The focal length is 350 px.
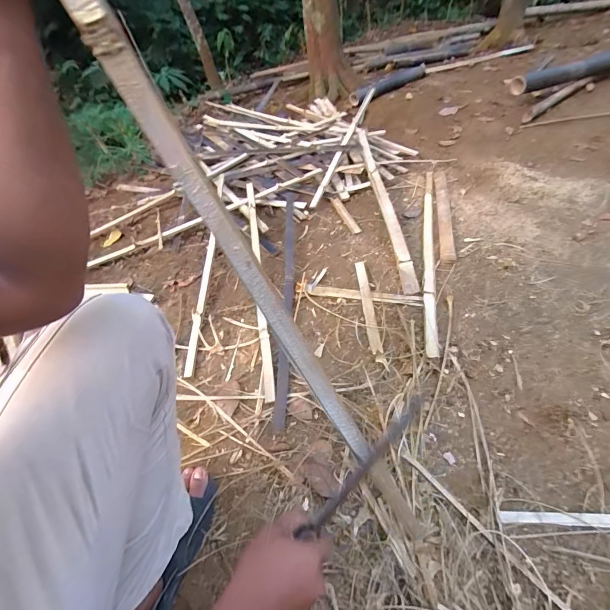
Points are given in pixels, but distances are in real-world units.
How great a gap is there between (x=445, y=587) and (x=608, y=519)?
280 mm

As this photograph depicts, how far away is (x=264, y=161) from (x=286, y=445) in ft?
3.937

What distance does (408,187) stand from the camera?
1.276 m

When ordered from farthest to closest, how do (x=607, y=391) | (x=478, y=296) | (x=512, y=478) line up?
(x=478, y=296), (x=607, y=391), (x=512, y=478)

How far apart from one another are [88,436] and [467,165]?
1.474m

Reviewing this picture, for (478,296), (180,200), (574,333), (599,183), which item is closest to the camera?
(574,333)

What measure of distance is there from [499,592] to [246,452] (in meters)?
0.449

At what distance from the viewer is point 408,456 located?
622 mm

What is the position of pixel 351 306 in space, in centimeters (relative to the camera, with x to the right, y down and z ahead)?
(12.6, 0.0, 91.4)

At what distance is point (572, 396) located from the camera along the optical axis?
0.673 metres

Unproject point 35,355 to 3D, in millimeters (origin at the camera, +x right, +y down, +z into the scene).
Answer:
(-266, 48, 372)

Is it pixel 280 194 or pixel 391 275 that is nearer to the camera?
pixel 391 275

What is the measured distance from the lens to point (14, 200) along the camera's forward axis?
281mm

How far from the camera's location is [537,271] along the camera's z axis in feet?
2.930

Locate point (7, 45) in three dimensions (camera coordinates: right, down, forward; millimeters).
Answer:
(-195, -172, 233)

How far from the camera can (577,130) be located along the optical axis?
1370 mm

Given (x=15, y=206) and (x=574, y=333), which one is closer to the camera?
(x=15, y=206)

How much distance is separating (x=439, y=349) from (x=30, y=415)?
0.707 metres

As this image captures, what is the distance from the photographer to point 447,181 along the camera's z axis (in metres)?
1.251

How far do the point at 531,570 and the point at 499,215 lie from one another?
0.934m

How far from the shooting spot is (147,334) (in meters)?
0.398

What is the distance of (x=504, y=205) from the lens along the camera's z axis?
3.634 feet

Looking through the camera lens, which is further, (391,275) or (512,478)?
(391,275)
